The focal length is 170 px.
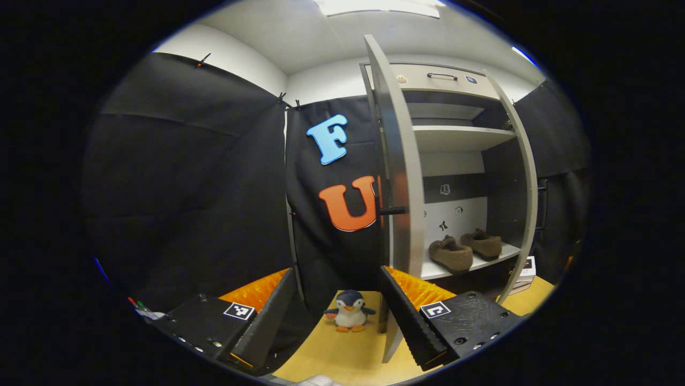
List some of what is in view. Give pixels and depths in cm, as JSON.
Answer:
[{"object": "penguin toy", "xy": [349, 317], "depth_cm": 50.6}]

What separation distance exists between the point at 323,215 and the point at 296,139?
1.941 ft

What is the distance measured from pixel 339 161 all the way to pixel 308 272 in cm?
85.1

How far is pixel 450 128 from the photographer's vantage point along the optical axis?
1.217 ft

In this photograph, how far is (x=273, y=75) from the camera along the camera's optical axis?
4.237 ft

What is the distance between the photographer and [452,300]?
0.209ft

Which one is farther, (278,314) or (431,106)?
(431,106)

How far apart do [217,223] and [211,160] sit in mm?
306

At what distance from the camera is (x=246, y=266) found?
2.196 feet

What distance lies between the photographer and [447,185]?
0.60 m

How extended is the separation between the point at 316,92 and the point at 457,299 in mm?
1878

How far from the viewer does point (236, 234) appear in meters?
0.66

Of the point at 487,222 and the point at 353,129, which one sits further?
the point at 353,129

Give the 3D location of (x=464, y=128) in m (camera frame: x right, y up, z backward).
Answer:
(0.349, 0.216, -0.360)

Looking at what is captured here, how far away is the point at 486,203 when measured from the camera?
555 mm

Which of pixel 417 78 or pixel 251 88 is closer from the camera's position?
pixel 417 78

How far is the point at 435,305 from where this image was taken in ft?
0.21

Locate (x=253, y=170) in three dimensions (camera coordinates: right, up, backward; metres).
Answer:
(-0.450, 0.149, -0.787)
